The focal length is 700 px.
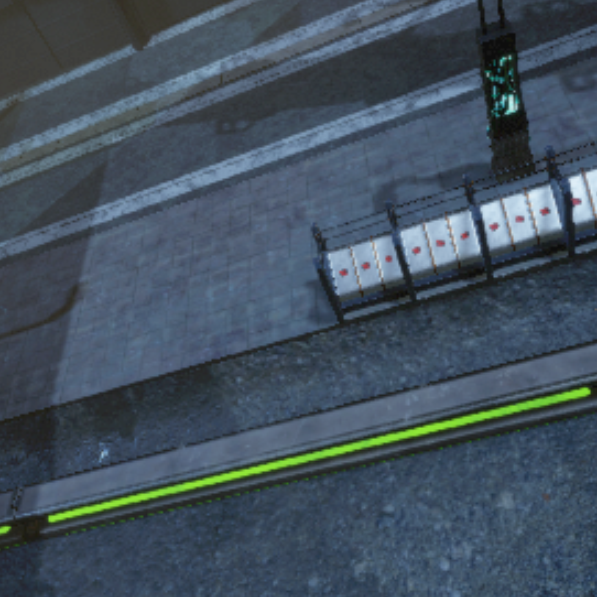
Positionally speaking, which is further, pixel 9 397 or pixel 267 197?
pixel 267 197

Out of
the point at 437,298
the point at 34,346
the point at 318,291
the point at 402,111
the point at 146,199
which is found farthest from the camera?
the point at 146,199

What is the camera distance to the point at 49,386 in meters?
13.1

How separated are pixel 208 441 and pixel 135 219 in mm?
6767

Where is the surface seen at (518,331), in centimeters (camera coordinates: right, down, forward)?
(343, 59, 1112)

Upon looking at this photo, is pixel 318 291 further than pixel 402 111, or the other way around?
pixel 402 111

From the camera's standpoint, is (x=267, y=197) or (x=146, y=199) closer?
(x=267, y=197)

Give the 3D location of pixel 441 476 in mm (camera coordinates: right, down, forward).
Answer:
(2111, 2679, 10154)

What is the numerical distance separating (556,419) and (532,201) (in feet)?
10.9

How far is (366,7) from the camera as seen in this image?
19257 millimetres

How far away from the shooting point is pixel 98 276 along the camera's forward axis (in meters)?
15.2

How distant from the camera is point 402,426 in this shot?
33.4 feet

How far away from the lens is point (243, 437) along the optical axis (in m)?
11.1

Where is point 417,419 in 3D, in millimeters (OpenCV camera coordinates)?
(1727, 1818, 10145)

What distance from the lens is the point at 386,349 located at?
11.6 m

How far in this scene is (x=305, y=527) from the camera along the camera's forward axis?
10.3 m

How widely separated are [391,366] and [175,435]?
400cm

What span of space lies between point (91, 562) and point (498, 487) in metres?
6.73

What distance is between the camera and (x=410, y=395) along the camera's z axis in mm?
10505

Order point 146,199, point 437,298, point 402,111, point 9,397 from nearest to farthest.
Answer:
point 437,298, point 9,397, point 402,111, point 146,199

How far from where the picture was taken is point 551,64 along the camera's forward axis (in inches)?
573

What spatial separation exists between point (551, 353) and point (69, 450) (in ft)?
28.1

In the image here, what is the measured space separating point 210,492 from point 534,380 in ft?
17.4
